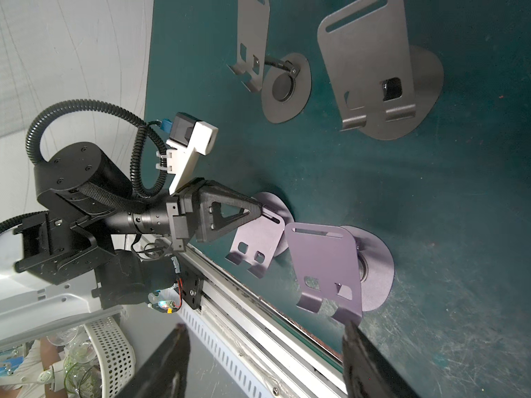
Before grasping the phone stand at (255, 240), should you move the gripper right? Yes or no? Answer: No
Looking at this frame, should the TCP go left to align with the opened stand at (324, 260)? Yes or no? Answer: No
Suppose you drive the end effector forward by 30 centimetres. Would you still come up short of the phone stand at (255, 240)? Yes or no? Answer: No
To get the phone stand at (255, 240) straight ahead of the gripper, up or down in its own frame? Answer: down
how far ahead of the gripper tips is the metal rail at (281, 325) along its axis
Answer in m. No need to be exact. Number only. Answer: 0.17
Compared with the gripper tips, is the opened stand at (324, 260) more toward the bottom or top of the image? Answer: Top
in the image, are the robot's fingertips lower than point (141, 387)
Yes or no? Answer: No
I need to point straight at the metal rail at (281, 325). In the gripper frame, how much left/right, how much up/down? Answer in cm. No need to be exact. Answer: right: 2; down: 21
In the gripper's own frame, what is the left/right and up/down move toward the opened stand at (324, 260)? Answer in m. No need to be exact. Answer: right: 0.05; down: 0.04
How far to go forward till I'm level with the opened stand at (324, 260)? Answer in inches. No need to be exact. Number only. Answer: 4
